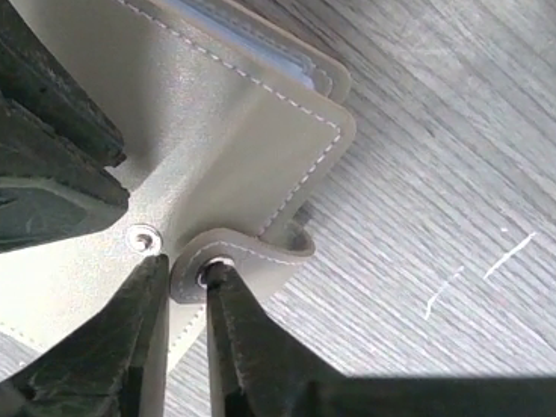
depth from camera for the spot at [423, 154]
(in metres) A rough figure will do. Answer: Roughly 0.16m.
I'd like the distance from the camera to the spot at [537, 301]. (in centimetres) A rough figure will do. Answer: It's 18cm away.
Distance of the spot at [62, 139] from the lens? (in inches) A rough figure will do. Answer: That's 4in.
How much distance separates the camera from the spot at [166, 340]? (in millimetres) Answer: The camera is 158mm from the spot at [166, 340].
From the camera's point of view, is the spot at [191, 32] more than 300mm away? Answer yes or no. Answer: no
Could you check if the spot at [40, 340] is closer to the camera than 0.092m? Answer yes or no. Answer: no
